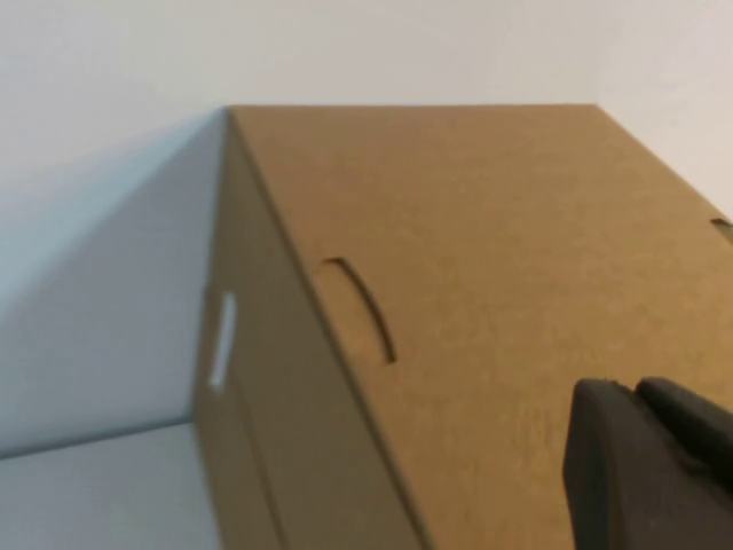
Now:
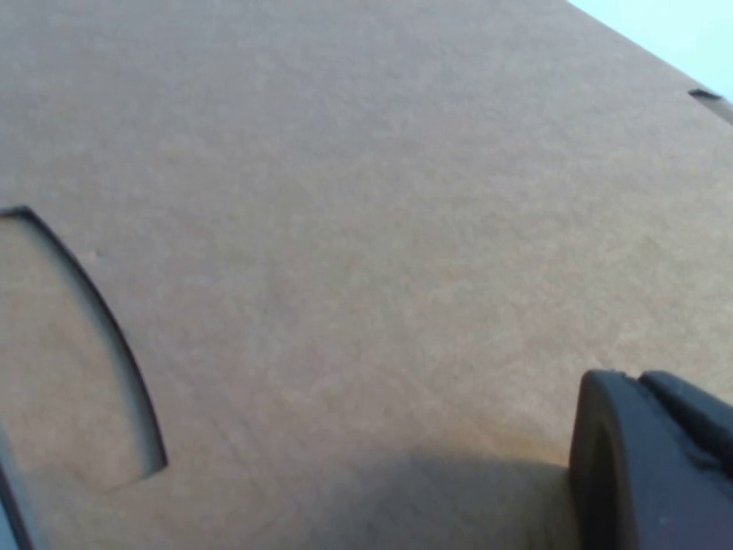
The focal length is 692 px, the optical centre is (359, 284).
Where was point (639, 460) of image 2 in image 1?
on the gripper
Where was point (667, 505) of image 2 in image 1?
on the gripper
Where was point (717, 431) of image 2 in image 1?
on the gripper
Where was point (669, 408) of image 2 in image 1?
on the gripper
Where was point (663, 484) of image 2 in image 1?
on the gripper
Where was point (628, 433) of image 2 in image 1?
on the gripper
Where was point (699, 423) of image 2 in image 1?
on the gripper
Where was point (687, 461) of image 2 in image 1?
on the gripper
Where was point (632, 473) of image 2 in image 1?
on the gripper
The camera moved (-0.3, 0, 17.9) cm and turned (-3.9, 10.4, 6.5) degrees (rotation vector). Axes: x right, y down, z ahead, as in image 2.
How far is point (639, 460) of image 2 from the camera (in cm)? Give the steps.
In image 1: it moves with the camera, so can't triangulate
Estimated depth ~ 8.4 cm
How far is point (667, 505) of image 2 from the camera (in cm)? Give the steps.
In image 1: it moves with the camera, so can't triangulate
Estimated depth ~ 7.3 cm
